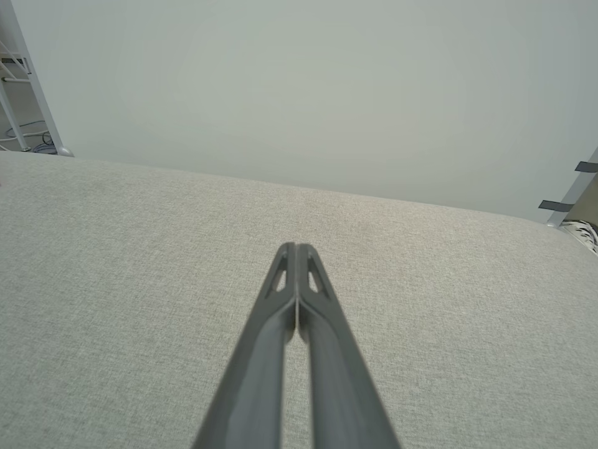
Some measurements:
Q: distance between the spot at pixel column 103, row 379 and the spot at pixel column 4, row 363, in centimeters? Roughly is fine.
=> About 8 centimeters.
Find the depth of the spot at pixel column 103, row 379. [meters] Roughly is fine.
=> Maybe 0.21 meters.
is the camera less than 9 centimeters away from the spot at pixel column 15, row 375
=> no
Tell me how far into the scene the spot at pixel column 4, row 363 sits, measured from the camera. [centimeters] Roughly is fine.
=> I'd estimate 21 centimeters.
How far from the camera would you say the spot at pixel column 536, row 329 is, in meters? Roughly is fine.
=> The spot at pixel column 536, row 329 sits about 0.28 meters away.
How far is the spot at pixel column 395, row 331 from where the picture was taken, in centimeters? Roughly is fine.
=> Its depth is about 26 centimeters.
